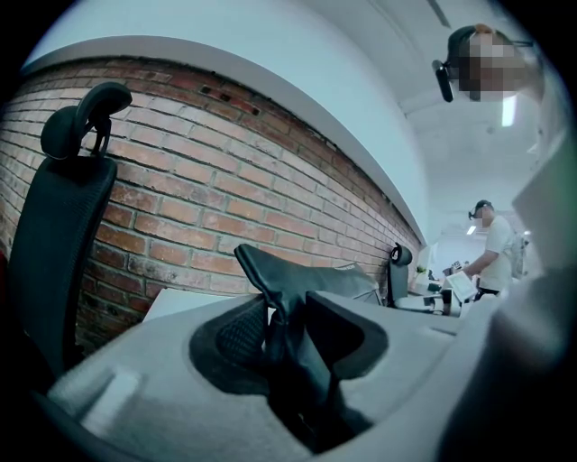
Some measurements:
(1) Taking depth into account, what's the distance between point (172, 160) and point (228, 239)?
(A) 27.8 centimeters
(B) 13.2 centimeters
Solution: A
(2) Taking depth into account, what's the distance between point (385, 242) and point (383, 162)?
(A) 41.4 centimeters
(B) 61.2 centimeters
Solution: B
(3) Taking depth into account, what's the distance between point (251, 104) and point (219, 292)?
(A) 219.5 centimeters
(B) 118.7 centimeters
(C) 64.1 centimeters
Solution: C
(4) How much distance separates the camera from point (219, 292)?
(A) 85.9 centimeters
(B) 56.1 centimeters
(C) 23.9 centimeters
(D) 36.6 centimeters
Solution: D
(5) What distance is point (228, 239) from the camera at?
(A) 24.8 centimeters
(B) 37.7 centimeters
Solution: B
